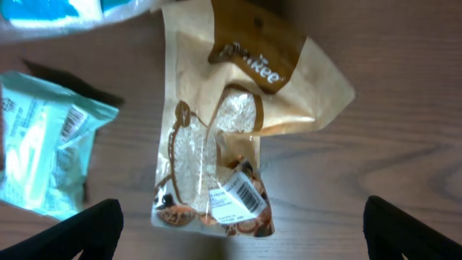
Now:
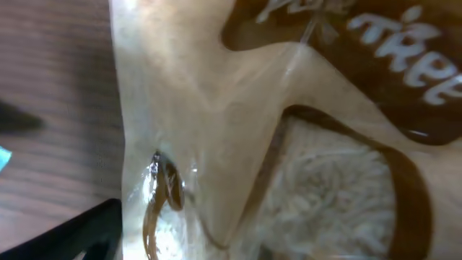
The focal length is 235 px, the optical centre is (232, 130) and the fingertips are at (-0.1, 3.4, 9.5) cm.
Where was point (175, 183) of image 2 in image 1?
[187, 113]
